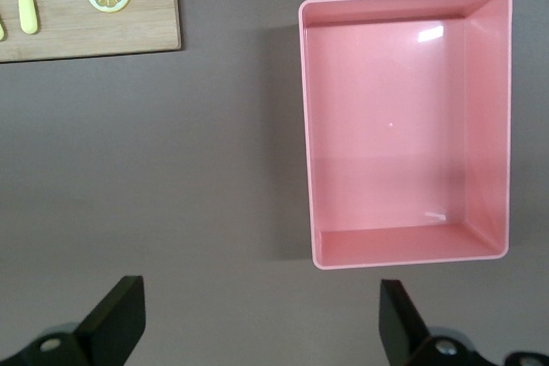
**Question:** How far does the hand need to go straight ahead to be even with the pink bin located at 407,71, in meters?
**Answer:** 0.400 meters more.

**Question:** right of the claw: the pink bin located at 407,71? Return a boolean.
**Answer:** true

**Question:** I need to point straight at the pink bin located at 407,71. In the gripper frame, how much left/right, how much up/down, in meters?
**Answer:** You'd move 0.174 meters right and 0.110 meters up.

